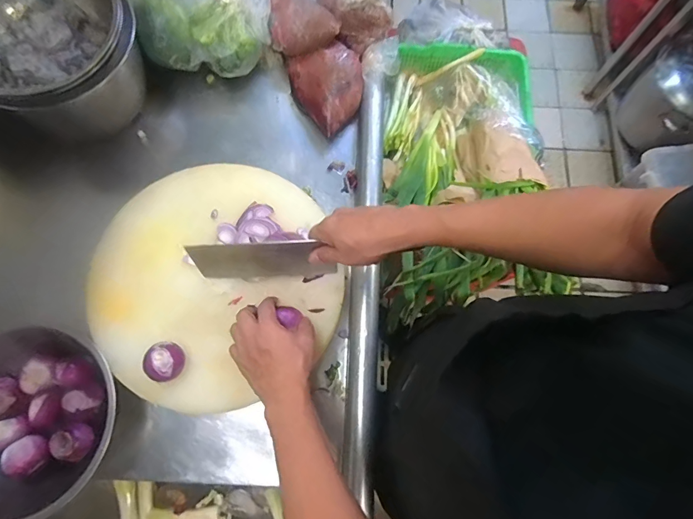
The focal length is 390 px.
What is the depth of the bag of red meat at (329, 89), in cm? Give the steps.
Edge pixels: (302, 55), (333, 137)
Real span: about 15.7 cm
Apparent span = sqrt((333 - 302)^2 + (137 - 55)^2) = 88 px
Depth = focal length * real span / apparent span = 390 * 15.7 / 88 = 69.6 cm
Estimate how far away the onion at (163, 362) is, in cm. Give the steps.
Edge pixels: (142, 362), (185, 362)
Real span: about 5.7 cm
Apparent span = 185 - 142 = 43 px
Depth = focal length * real span / apparent span = 390 * 5.7 / 43 = 51.7 cm
